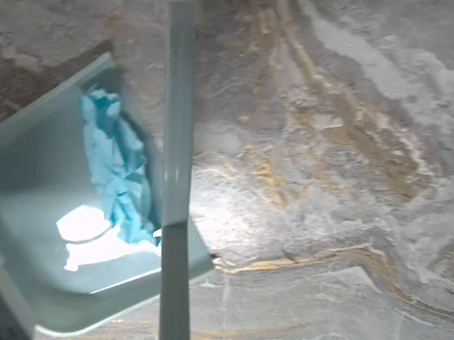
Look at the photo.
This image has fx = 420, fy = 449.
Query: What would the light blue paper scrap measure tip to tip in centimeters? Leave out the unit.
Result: 8.4
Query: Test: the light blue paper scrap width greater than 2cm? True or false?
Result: true
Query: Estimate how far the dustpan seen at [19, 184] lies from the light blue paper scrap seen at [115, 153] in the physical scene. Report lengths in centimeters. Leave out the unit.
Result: 7.0
